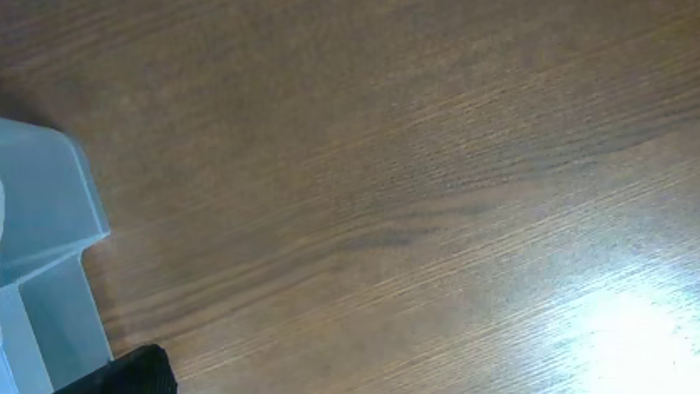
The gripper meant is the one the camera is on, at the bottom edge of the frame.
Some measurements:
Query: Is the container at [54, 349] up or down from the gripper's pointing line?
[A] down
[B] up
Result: A
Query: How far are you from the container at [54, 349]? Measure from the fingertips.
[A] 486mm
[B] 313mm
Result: B
